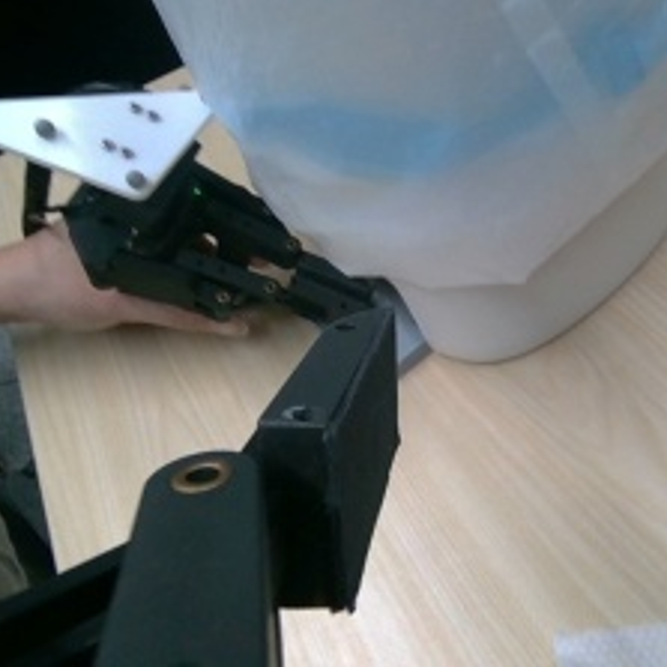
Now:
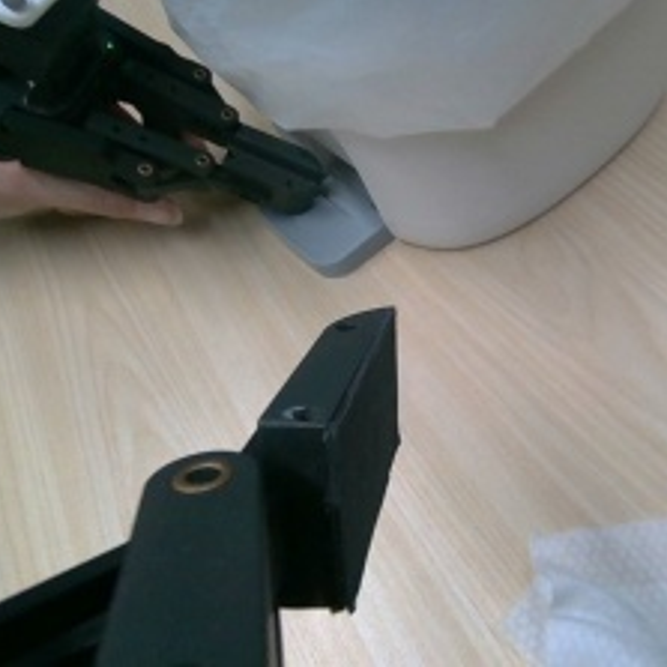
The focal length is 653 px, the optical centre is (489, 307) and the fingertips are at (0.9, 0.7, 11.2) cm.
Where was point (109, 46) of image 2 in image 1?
[197, 192]
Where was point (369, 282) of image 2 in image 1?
[411, 390]
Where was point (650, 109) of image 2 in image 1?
[661, 234]
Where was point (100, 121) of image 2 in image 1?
[187, 257]
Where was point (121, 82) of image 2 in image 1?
[204, 219]
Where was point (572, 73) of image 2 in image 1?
[592, 224]
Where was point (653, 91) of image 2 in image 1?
[663, 221]
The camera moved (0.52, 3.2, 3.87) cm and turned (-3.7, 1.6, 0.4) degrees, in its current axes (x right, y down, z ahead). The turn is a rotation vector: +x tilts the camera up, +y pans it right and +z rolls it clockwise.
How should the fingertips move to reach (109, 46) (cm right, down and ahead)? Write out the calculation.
In image 1: (197, 192)
Lens distortion: small
With the camera's turn undone = (197, 192) rotated by (3.7, -1.6, -0.4) degrees = (170, 148)
Disparity in y = 148 - 46 = 102 px
Pixels from centre = 148 - 307 = -159 px
Depth = (focal length · move down - pixels from centre · move ahead) / disparity = (653 · 3.2 - (-159) · 3.87) / 102 = (2089.6 - (-615.33)) / 102 = 2704.93 / 102 = 26.5 cm
Right of the camera ≈ -15.6 cm
Down from the camera ≈ -10.7 cm
From the fingertips = (right, down, depth) - fingertips = (-15.6, -10.7, 26.5) - (0.9, 0.7, 11.2) = (-16.5, -11.4, 15.3) cm
Between the fingers? no
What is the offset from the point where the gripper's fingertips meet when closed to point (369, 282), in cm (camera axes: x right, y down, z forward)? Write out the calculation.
In image 1: (411, 390)
Lens distortion: small
With the camera's turn undone = (411, 390) rotated by (3.7, -1.6, -0.4) degrees = (393, 348)
Disparity in y = 348 - 282 = 66 px
Pixels from centre = 348 - 307 = 41 px
Depth = (focal length · move down - pixels from centre · move ahead) / disparity = (653 · 3.2 - 41 · 3.87) / 66 = (2089.6 - 158.67) / 66 = 1930.93 / 66 = 29.3 cm
Right of the camera = (x - centre x) · depth / focal length = (369 - 489) · 29.3 / 653 = -5.4 cm
Down from the camera = (y - centre y) · depth / focal length = (282 - 307) · 29.3 / 653 = -1.1 cm
From the fingertips = (right, down, depth) - fingertips = (-5.4, -1.1, 29.3) - (0.9, 0.7, 11.2) = (-6.3, -1.8, 18.1) cm
Between the fingers? no
